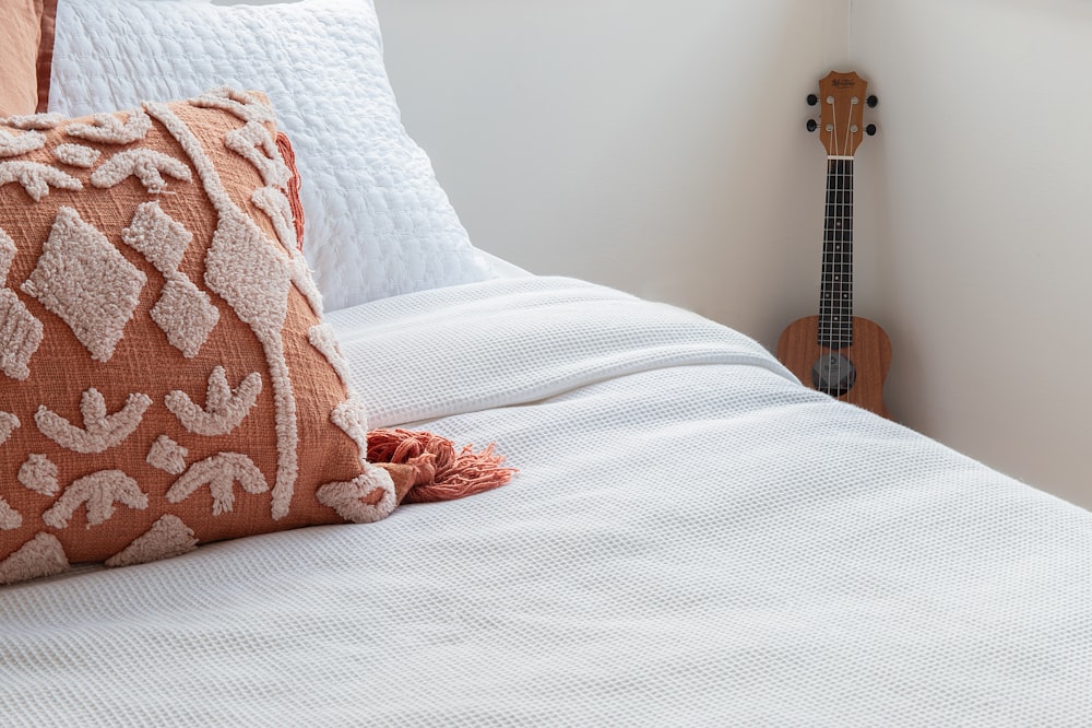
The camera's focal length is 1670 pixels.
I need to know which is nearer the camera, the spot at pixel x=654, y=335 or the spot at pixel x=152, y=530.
spot at pixel x=152, y=530
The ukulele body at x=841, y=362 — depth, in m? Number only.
2.25
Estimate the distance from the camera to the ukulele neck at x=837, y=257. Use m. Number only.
2.24
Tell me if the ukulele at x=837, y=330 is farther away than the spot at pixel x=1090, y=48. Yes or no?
Yes.
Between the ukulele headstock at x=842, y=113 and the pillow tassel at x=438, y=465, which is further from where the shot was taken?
ukulele headstock
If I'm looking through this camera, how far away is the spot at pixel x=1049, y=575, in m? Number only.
1.28
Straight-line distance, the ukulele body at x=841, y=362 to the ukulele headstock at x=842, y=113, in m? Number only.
0.33
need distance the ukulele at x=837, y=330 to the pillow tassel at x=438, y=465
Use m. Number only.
1.00
